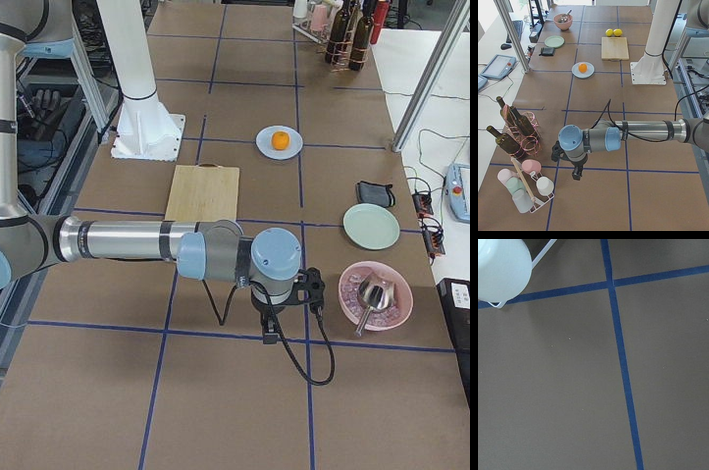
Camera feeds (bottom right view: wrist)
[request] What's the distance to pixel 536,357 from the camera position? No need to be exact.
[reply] 33cm
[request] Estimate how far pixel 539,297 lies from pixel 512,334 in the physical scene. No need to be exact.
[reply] 6cm
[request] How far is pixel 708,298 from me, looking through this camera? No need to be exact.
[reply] 35cm
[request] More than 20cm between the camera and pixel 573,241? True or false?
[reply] true
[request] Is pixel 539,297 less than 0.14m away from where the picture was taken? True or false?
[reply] false
